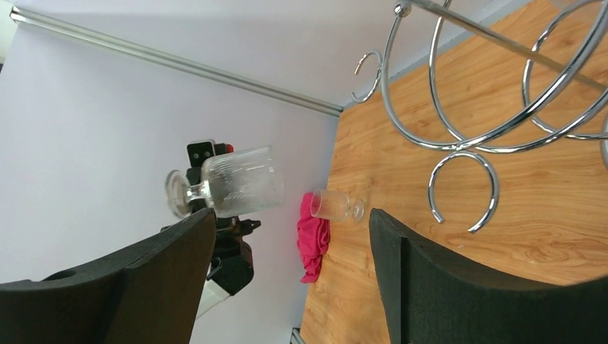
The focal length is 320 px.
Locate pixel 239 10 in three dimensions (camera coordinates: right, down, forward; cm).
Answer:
(-13.2, -33.1, 65.8)

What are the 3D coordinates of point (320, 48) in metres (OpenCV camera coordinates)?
(0.038, -0.284, 0.738)

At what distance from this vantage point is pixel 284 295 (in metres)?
1.023

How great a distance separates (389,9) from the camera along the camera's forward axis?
0.566 metres

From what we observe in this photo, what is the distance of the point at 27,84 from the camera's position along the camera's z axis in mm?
844

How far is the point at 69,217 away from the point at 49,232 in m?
0.057

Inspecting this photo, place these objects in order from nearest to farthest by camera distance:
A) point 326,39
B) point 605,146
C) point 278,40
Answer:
point 605,146
point 326,39
point 278,40

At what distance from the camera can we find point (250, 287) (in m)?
0.992

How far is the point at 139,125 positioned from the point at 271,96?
1.320ft

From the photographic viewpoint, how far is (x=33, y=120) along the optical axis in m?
0.844

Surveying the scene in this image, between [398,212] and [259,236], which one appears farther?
[259,236]

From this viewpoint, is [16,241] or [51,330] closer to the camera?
[51,330]

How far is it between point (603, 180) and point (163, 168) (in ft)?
3.085

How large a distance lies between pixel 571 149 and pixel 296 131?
0.794 metres

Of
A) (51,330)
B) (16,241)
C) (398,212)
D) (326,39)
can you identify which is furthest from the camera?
(16,241)

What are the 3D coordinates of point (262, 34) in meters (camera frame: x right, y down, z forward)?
(-0.094, -0.312, 0.730)

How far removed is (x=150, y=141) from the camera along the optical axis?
92.9cm

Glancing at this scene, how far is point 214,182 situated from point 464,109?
41.7 centimetres

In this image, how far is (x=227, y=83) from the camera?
3.277ft

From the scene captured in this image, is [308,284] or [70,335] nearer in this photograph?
[70,335]

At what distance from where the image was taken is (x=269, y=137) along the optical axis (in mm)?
1038

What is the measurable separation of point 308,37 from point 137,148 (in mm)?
579

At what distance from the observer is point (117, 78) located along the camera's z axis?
911 millimetres
